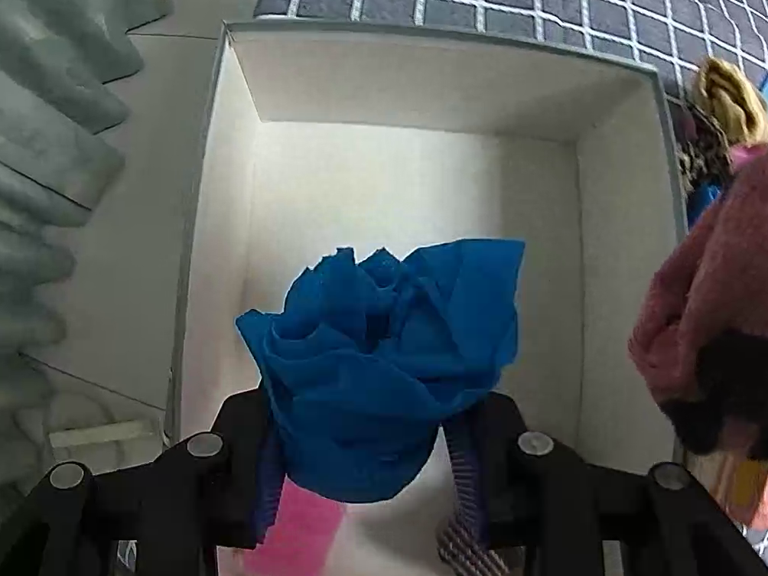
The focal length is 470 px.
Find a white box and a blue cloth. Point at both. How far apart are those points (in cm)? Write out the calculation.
White box: pixel (346, 135), depth ≈ 26.5 cm
Blue cloth: pixel (359, 366), depth ≈ 7.9 cm
Difference across the image ≈ 8.1 cm
Depth difference = 26.5 − 7.9 = 18.6 cm
Straight-line distance = √(difference across the image² + depth difference²) = √(8.1² + 18.6²) = 20.3 cm
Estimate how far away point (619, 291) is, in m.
0.211
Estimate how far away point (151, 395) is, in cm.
73.2
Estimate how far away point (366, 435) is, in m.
0.081
